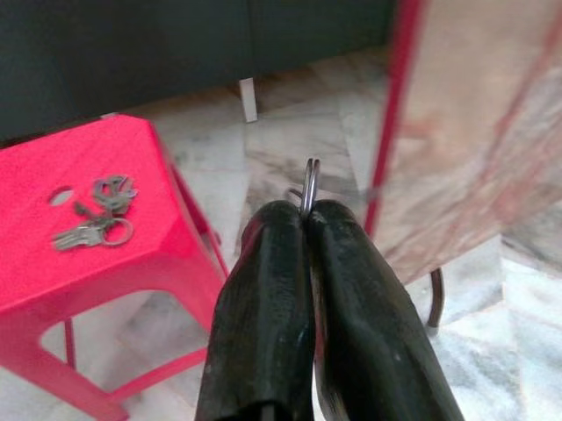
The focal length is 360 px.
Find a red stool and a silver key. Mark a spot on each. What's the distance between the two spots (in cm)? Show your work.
Red stool: pixel (49, 285), depth ≈ 37.5 cm
Silver key: pixel (86, 234), depth ≈ 41.0 cm
Offset in the image plane ≈ 5.5 cm
Depth offset = 41.0 - 37.5 = 3.5 cm
Distance = √(offset in the image plane² + depth offset²) = √(5.5² + 3.5²) = 6.5 cm
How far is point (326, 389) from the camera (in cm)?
6.3
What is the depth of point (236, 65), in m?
0.901
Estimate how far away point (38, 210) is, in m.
0.451
